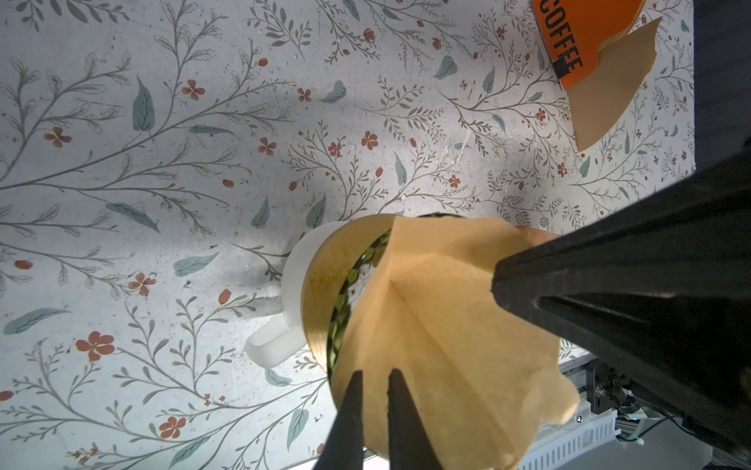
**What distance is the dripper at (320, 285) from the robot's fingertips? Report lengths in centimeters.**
roughly 5.5 centimeters

